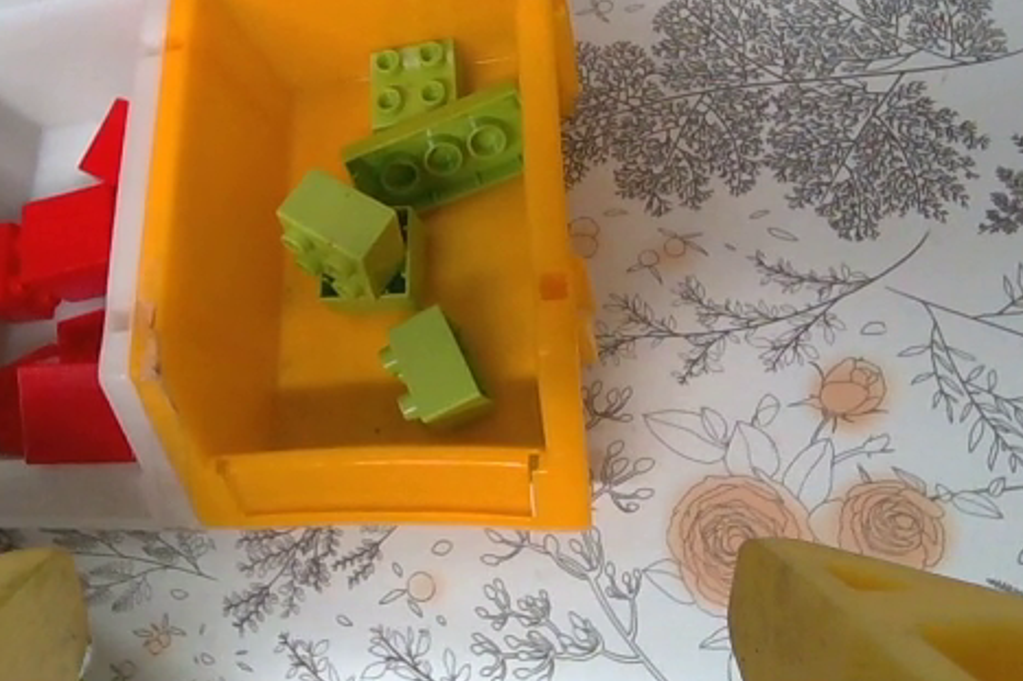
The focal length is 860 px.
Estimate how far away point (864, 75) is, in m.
0.280
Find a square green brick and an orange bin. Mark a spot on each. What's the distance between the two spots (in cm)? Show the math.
Square green brick: pixel (342, 237), depth ≈ 25.2 cm
Orange bin: pixel (266, 388), depth ≈ 29.4 cm
Offset in the image plane ≈ 5.9 cm
Depth offset = 29.4 - 25.2 = 4.2 cm
Total distance = √(offset in the image plane² + depth offset²) = √(5.9² + 4.2²) = 7.2 cm
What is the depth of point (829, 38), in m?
0.288
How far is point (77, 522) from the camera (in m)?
0.278
